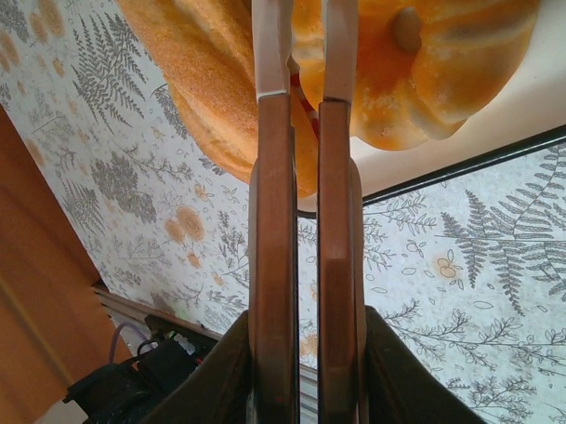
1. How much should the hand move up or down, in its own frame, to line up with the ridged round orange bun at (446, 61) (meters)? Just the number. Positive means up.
0.060
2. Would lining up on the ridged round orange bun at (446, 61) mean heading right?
Yep
